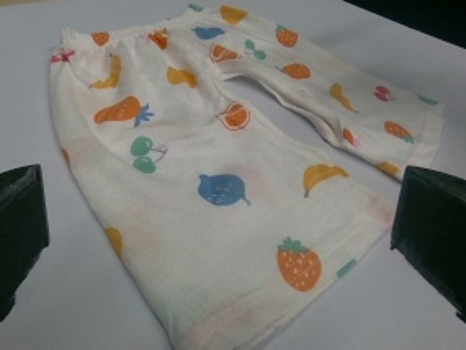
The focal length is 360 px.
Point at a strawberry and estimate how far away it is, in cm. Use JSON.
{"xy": [298, 262], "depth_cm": 18.2}
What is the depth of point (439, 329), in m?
0.17
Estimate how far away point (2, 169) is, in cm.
19.9
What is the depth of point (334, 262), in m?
0.19
